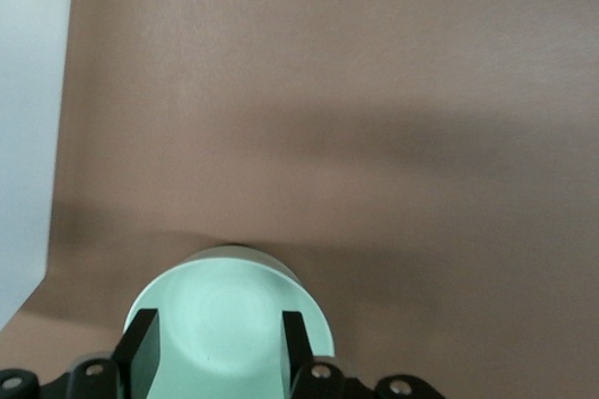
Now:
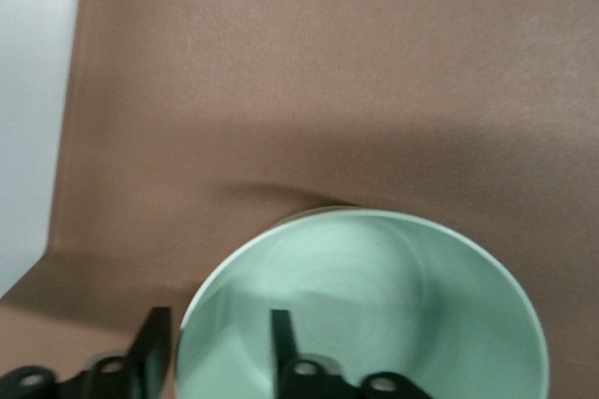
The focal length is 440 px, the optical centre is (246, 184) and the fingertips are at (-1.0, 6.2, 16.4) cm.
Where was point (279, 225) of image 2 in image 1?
[189, 259]
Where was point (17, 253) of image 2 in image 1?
[28, 281]
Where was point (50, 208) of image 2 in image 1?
[47, 248]
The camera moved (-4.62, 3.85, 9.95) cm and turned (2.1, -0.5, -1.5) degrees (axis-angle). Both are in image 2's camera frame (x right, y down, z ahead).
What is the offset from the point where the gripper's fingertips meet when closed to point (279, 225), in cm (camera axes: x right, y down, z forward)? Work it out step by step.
In image 1: (189, 259)
Lens distortion: small
With the camera's turn undone = (189, 259) rotated by (-2.1, 0.5, 1.5) degrees = (190, 274)
Disparity in x = 190 − 279 = -89 px
Pixels from centre = 190 − 246 = -56 px
Depth = (focal length × move right − pixels from centre × move ahead) ÷ disparity = (440 × (-4.62) − (-56) × 9.95) ÷ (-89) = (-2032.8 − (-557.2)) ÷ (-89) = -1475.6 ÷ (-89) = 16.6 cm
Right of the camera = (x − centre x) × depth ÷ focal length = (279 − 246) × 16.6 ÷ 440 = 1.2 cm
Down from the camera = (y − centre y) × depth ÷ focal length = (225 − 184) × 16.6 ÷ 440 = 1.5 cm
Offset = (right, down, depth) − fingertips = (1.2, 1.5, 16.6) − (-1.0, 6.2, 16.4) = (2.2, -4.7, 0.2) cm
If I closed now, would that point be between the fingertips? no
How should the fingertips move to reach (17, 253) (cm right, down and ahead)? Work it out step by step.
In image 1: (28, 281)
Lens distortion: small
With the camera's turn undone = (28, 281) rotated by (-2.1, 0.5, 1.5) degrees = (28, 292)
Disparity in y = 292 − 253 = 39 px
Pixels from centre = 292 − 184 = 108 px
Depth = (focal length × move down − pixels from centre × move ahead) ÷ disparity = (440 × 3.85 − 108 × 9.95) ÷ 39 = (1694 − 1074.6) ÷ 39 = 619.4 ÷ 39 = 15.9 cm
Right of the camera = (x − centre x) × depth ÷ focal length = (17 − 246) × 15.9 ÷ 440 = -8.3 cm
Down from the camera = (y − centre y) × depth ÷ focal length = (253 − 184) × 15.9 ÷ 440 = 2.5 cm
Offset = (right, down, depth) − fingertips = (-8.3, 2.5, 15.9) − (-1.0, 6.2, 16.4) = (-7.3, -3.7, -0.5) cm
If I closed now, would that point be between the fingertips? no
